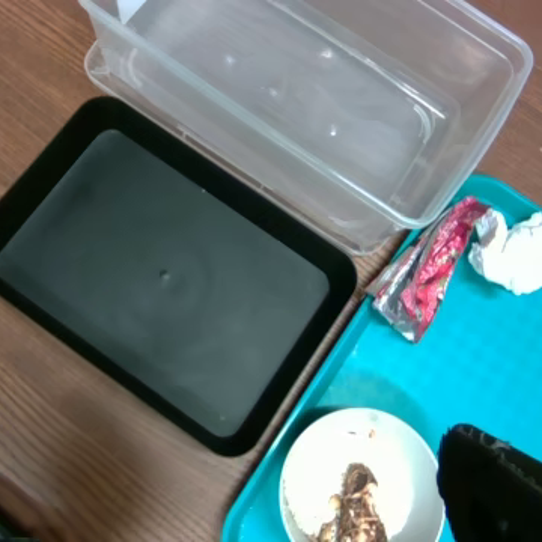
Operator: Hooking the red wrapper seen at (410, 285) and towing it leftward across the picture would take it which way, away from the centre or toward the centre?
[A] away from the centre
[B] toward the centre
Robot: [B]
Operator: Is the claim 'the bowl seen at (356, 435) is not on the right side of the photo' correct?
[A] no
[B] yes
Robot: [A]
